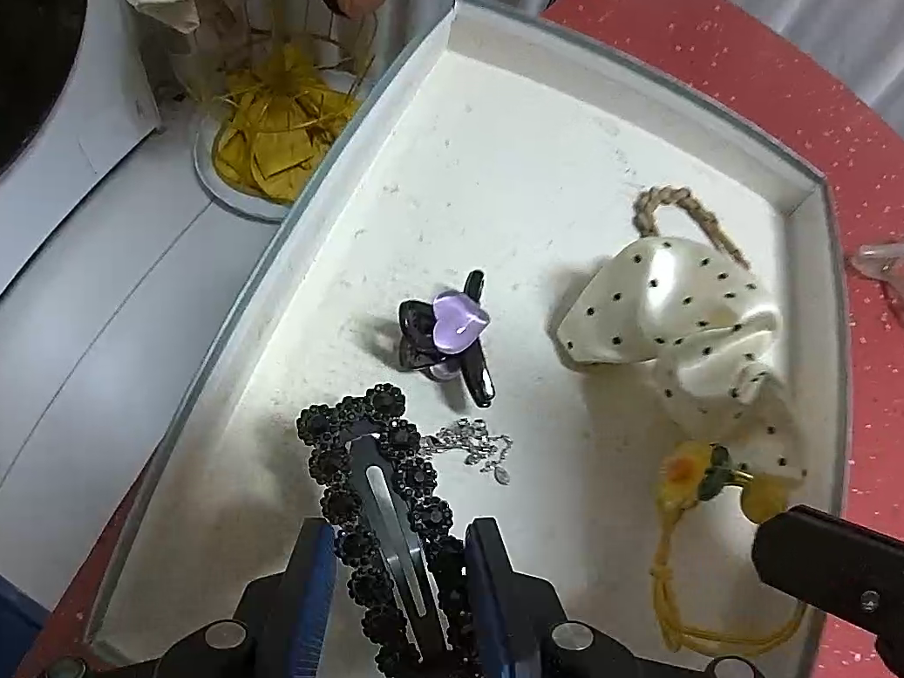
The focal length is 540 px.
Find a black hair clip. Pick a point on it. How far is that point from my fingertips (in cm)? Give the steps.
Where the fingertips would meet: pixel (400, 537), depth ≈ 13.1 cm
Black hair clip: pixel (440, 337), depth ≈ 14.9 cm
Forward = object depth − fingertip depth = 14.9 − 13.1 = 1.8 cm
Right of the fingertips ≈ 1.1 cm
Down from the fingertips ≈ -5.1 cm
Straight-line distance = √(forward² + right² + down²) = √(1.8² + 1.1² + (-5.1)²) = 5.5 cm
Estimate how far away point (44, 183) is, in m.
0.673
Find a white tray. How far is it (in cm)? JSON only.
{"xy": [508, 143], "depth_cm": 20.9}
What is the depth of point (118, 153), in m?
0.800
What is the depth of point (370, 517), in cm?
12.3
